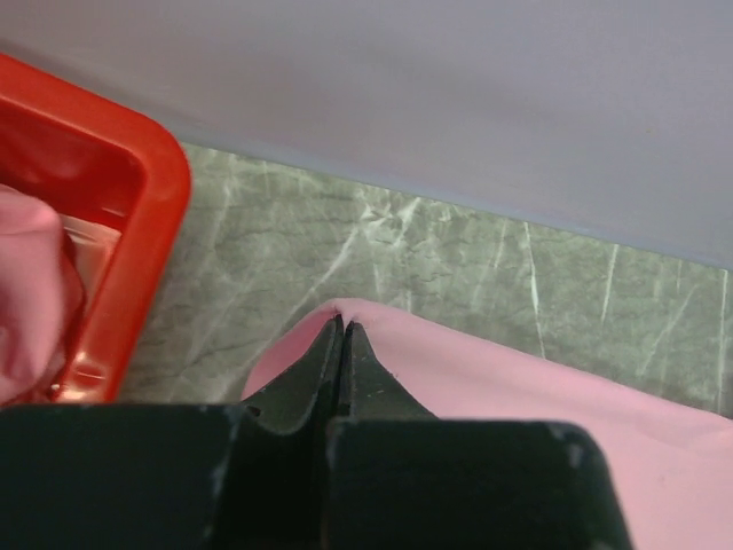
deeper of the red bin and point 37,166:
point 37,166
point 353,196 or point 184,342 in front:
point 184,342
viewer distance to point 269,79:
17.7 cm
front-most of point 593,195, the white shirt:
no white shirt in view
